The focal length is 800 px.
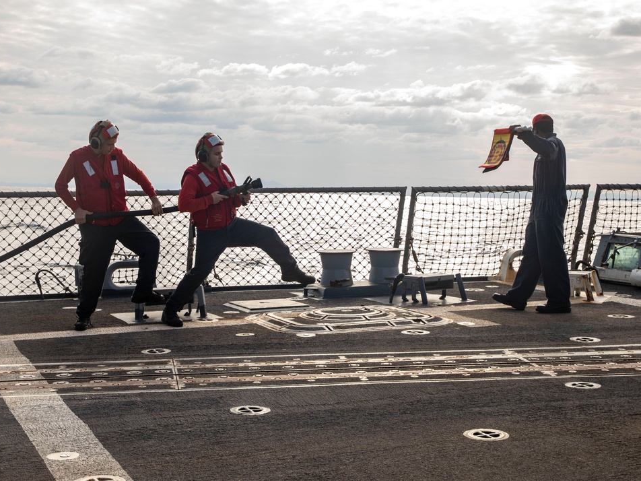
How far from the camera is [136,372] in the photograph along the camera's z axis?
19.2 ft

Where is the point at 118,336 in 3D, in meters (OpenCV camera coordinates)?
(-1.84, 0.87, 7.31)

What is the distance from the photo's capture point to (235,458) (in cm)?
395

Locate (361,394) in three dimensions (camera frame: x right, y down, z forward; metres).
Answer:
(0.27, 0.99, 5.19)

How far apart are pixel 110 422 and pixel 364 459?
1.55 meters

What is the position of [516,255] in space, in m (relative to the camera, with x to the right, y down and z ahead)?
(2.77, 0.21, 11.41)

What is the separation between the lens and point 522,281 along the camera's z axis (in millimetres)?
8826

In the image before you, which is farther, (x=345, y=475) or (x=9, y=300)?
(x=9, y=300)

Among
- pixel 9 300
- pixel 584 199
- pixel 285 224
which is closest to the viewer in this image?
pixel 9 300

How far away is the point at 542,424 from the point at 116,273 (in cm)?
1954

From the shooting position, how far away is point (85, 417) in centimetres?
466

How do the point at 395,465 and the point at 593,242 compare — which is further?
the point at 593,242

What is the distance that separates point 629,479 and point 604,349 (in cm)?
312

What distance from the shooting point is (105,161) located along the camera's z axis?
7.80 metres

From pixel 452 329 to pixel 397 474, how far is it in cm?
390

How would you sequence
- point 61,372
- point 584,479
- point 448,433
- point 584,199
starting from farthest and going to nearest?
1. point 584,199
2. point 61,372
3. point 448,433
4. point 584,479

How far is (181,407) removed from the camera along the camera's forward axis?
488 centimetres

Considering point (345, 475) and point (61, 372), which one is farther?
point (61, 372)

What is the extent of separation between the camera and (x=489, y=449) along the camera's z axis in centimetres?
409

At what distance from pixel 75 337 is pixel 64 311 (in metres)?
1.68

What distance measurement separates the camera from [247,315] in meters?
8.52

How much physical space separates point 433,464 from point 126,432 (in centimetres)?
167

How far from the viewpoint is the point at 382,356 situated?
6351 millimetres
